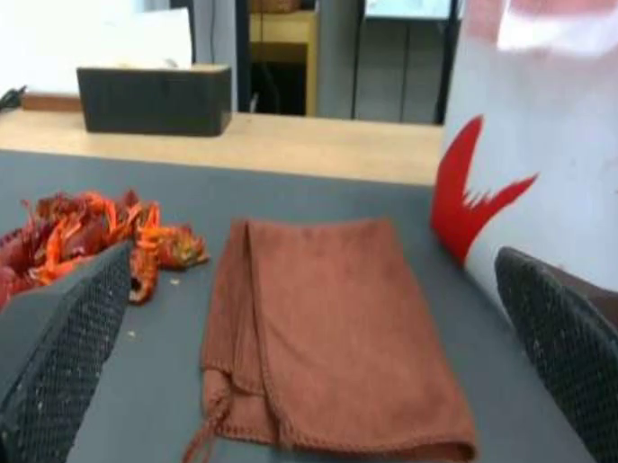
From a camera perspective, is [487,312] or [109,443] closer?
[109,443]

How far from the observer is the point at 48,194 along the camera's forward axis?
481 millimetres

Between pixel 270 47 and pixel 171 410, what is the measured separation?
224.3cm

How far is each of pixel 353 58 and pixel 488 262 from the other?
95.46 inches

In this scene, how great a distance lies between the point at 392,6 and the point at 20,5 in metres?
1.88

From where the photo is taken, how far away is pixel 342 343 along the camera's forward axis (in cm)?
28.5

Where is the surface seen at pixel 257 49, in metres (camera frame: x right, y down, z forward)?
(-0.280, -0.732, 2.343)

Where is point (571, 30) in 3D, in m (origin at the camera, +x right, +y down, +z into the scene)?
(0.155, -0.090, 0.272)

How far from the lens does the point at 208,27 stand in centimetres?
109.0

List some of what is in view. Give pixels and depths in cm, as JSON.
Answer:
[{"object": "towel", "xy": [332, 334], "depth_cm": 29.2}]

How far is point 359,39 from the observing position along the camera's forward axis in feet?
8.39

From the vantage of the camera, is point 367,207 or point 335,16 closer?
point 367,207

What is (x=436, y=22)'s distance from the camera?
2.37 m

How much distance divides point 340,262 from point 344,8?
2.41 m

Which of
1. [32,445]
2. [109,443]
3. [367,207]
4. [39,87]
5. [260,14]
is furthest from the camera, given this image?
[260,14]

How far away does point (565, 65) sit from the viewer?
27.5cm

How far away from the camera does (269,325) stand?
28.9cm

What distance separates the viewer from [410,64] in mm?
2535
